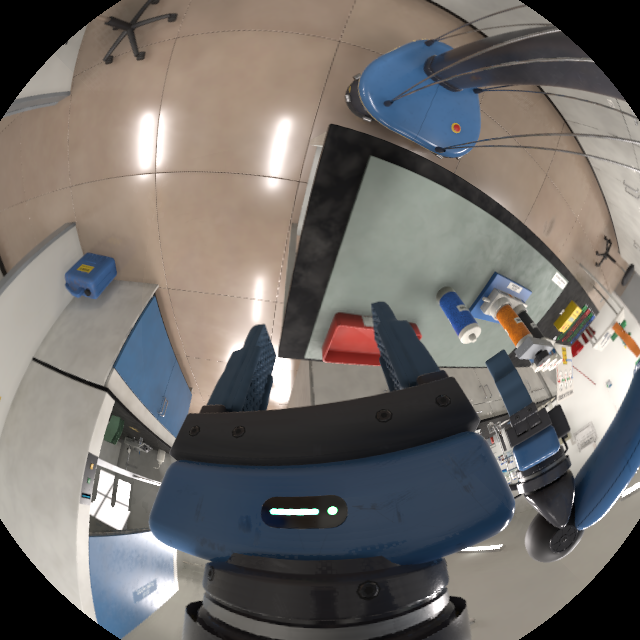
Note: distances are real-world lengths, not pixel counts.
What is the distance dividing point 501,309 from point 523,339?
91 millimetres

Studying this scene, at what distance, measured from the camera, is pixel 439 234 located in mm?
335

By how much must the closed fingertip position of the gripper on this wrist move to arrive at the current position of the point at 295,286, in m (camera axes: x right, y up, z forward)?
(-0.045, 0.068, 0.254)

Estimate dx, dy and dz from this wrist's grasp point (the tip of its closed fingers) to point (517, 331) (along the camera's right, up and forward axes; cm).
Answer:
(40.8, -1.6, 19.1)

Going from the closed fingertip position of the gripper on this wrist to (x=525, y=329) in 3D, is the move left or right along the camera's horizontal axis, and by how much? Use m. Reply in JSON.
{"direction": "right", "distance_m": 0.424}

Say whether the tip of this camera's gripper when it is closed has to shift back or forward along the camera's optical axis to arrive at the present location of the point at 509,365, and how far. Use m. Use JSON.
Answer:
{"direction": "forward", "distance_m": 0.031}

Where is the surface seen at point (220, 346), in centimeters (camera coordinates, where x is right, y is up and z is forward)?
(-85.0, -22.6, 180.4)

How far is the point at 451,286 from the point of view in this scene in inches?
16.43

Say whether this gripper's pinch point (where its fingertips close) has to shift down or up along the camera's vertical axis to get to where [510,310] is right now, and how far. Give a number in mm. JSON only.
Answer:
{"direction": "up", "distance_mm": 28}

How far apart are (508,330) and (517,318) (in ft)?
0.111

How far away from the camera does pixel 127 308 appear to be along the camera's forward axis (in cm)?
108.3

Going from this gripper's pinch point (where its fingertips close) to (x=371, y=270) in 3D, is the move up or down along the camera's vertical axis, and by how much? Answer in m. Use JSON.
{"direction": "up", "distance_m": 0.094}

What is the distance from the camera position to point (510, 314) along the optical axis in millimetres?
370

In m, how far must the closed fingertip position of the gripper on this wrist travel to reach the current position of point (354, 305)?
0.295

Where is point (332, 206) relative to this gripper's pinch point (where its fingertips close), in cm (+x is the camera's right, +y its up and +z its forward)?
(1.8, 17.6, 15.4)

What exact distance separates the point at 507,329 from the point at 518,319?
0.034 metres

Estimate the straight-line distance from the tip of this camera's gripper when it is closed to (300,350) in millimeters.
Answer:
393

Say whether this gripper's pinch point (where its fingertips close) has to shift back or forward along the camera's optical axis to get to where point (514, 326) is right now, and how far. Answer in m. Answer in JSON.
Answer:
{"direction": "forward", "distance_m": 0.200}

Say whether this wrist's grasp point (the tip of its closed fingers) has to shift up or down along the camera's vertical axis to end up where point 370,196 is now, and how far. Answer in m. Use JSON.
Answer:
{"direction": "up", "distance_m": 0.187}

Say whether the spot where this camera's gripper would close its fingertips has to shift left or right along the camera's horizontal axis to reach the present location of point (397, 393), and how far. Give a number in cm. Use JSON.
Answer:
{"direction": "right", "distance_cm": 2.2}
